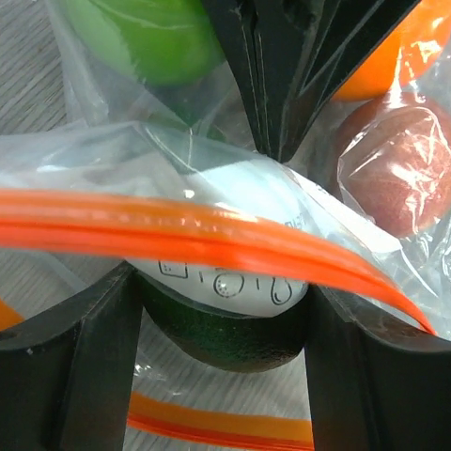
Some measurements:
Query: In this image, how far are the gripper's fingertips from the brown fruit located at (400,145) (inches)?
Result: 3.5 inches.
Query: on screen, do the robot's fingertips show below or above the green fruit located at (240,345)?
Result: Above.
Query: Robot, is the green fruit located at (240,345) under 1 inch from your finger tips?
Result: No.
